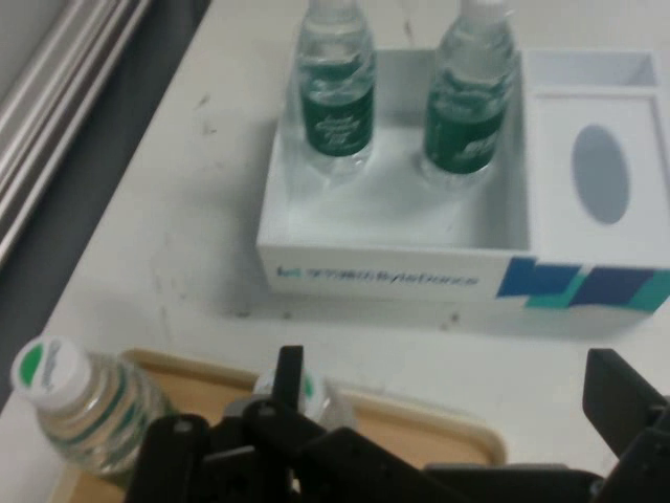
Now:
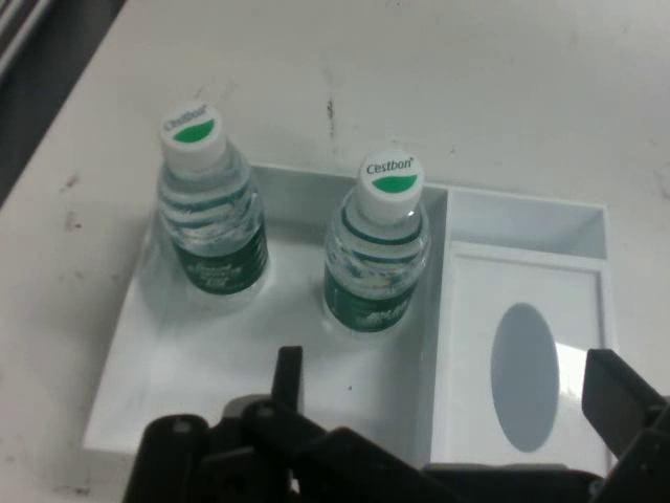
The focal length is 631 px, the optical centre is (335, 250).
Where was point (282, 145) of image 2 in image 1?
hidden
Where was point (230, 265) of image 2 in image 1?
[352, 117]
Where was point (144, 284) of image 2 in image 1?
[283, 141]
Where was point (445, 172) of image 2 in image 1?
hidden
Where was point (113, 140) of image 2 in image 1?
[231, 69]
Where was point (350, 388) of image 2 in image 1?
[449, 228]
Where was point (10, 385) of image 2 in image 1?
[176, 245]
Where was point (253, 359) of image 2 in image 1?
[368, 213]
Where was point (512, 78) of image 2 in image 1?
out of view
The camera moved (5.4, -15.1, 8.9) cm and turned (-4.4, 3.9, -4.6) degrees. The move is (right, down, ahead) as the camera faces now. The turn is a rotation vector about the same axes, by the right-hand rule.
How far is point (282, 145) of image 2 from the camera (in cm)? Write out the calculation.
Same point in image 1: hidden, so can't triangulate
Depth ≈ 53.4 cm
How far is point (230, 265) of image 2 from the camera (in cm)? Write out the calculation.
Same point in image 1: (352, 117)
Lens distortion: small
Corrected for the turn = (352, 117) rotated by (4.4, -3.9, 4.6) degrees = (322, 66)
Parallax in y = 66 - 265 = -199 px
Pixels from centre = 66 - 250 = -184 px
Depth = (focal length × move down - pixels from centre × move ahead) / parallax = (631 × (-15.1) - (-184) × 8.9) / (-199) = (-9528.1 - (-1637.6)) / (-199) = -7890.5 / (-199) = 39.7 cm
